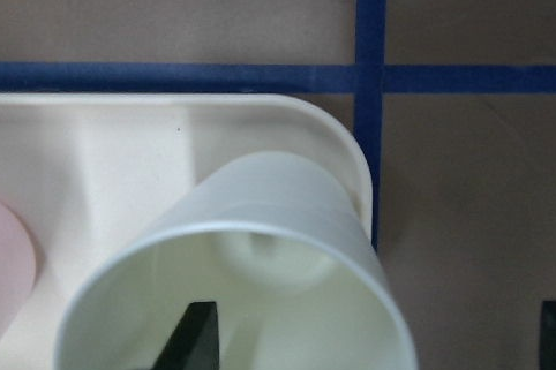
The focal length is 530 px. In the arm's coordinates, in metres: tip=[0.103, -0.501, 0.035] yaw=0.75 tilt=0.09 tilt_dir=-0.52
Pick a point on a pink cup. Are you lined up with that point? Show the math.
Pink cup: at (2, 256)
Spot straight below the gripper: (384, 312)
Gap right in the image: about -0.121 m
Gap up in the image: about 0.013 m
Image right, in the arm's axes = (cos(yaw), sin(yaw)) = (cos(0.75), sin(0.75)) = (0.732, 0.682)
Image up, in the arm's axes = (-sin(yaw), cos(yaw)) = (-0.682, 0.732)
Move = gap right * image right + gap up * image up = -0.121 * (0.732, 0.682) + 0.013 * (-0.682, 0.732) = (-0.097, -0.073) m
New position = tip + move = (0.103, -0.501) + (-0.097, -0.073) = (0.006, -0.574) m
Length of the move = sqrt((-0.097)^2 + (-0.073)^2) = 0.121 m
Lined up (within 0.02 m)? 0.121 >= 0.02, so no
